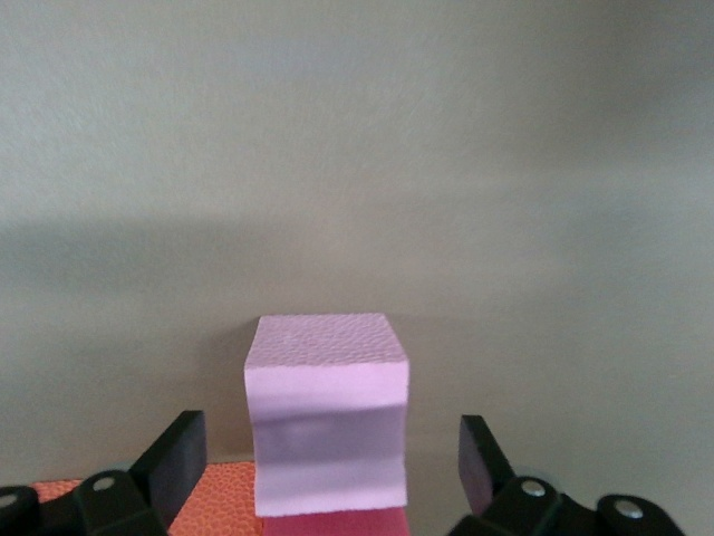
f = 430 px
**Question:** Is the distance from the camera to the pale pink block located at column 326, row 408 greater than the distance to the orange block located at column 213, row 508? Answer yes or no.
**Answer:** No

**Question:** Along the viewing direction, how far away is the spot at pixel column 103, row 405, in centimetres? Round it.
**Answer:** 21 centimetres

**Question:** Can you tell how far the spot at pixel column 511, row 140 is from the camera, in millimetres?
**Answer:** 206 millimetres

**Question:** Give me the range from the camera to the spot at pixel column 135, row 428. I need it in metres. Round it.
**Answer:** 0.22 metres

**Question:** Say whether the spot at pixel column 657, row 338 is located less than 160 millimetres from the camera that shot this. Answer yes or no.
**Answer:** No

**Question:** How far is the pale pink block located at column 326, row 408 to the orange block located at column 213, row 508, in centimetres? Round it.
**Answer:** 9 centimetres

